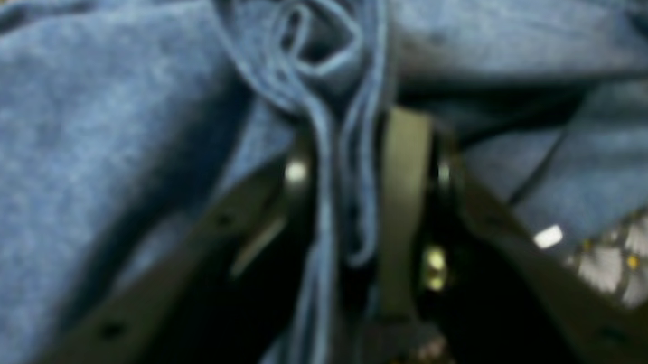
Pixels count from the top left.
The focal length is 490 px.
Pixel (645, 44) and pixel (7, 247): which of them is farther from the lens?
pixel (645, 44)
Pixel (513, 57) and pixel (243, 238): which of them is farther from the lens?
pixel (513, 57)
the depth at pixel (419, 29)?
18.9 cm
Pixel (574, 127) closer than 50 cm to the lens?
yes
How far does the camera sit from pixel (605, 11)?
20.0 cm
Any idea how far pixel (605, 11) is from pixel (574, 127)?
5.1 cm
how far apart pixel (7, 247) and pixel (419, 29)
15.3 cm
